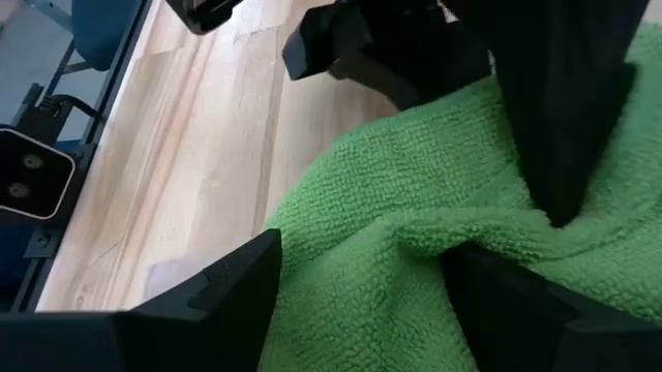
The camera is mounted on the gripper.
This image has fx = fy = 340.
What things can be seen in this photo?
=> A cloth, a wooden tabletop, black gripper parts
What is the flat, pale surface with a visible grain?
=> A wooden tabletop
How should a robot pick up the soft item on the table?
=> Pinch a raised fold of the fabric between the fingers and lift it gently.
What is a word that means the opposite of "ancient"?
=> Modern
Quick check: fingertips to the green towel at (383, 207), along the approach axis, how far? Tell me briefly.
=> It's 0.6 cm.
